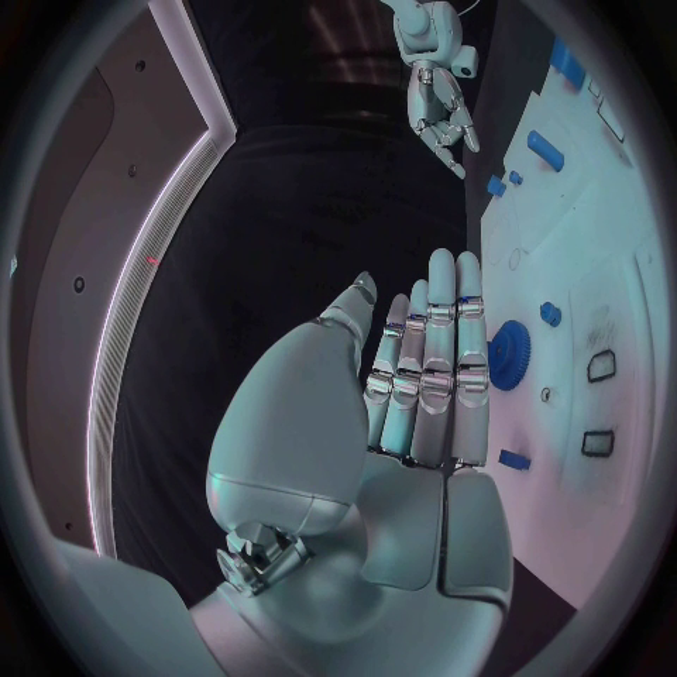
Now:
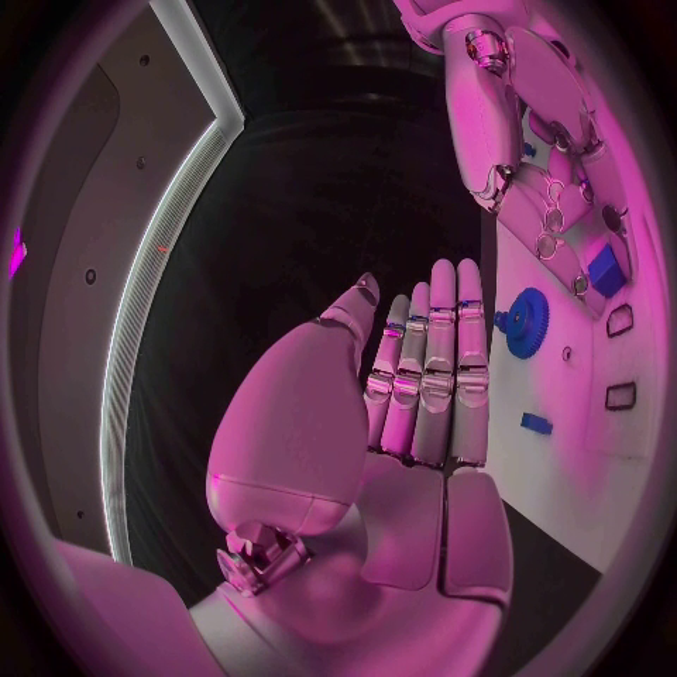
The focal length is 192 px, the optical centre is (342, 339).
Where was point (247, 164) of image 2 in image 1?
[238, 177]
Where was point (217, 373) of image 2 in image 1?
[205, 389]
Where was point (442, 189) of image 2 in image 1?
[430, 208]
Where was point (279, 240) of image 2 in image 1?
[268, 257]
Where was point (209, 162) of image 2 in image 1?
[201, 173]
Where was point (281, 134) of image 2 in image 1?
[273, 148]
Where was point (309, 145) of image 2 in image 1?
[300, 161]
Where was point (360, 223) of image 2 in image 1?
[348, 242]
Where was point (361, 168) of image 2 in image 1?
[351, 186]
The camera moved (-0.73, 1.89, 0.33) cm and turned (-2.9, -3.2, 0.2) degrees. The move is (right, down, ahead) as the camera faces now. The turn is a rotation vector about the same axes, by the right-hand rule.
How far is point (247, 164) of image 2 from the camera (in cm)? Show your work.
Same point in image 1: (238, 177)
Lens distortion: too large to triangulate
Estimated depth ≈ 89.8 cm
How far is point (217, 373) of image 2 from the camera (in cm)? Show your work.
Same point in image 1: (205, 389)
Lens distortion: too large to triangulate
Estimated depth ≈ 68.3 cm
